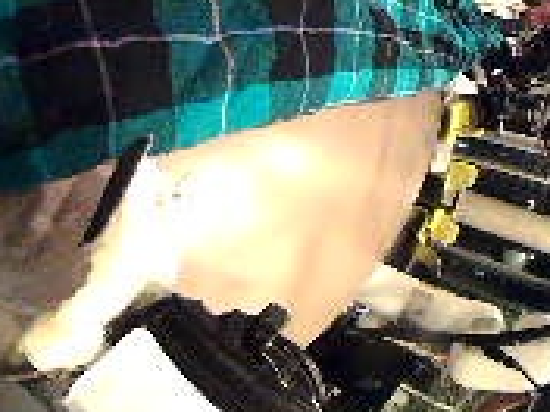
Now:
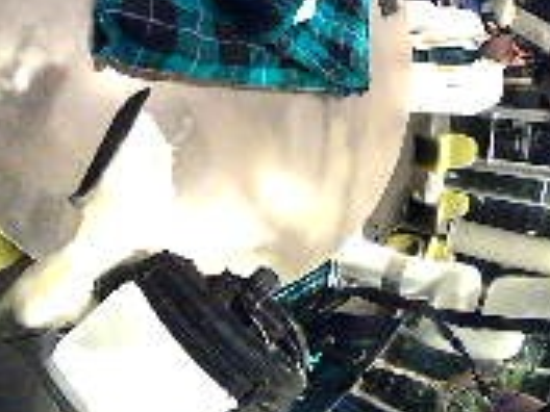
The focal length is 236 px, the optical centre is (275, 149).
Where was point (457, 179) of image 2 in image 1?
[465, 148]
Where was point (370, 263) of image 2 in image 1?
[388, 298]
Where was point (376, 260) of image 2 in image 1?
[395, 295]
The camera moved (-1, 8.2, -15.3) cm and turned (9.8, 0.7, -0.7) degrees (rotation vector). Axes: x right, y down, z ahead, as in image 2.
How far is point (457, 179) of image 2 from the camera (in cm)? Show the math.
Match in image 1: (465, 148)
Lens distortion: too large to triangulate
Estimated depth: about 335.5 cm
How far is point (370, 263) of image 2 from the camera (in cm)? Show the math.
Match in image 1: (388, 298)
Lens distortion: too large to triangulate
Estimated depth: about 46.2 cm
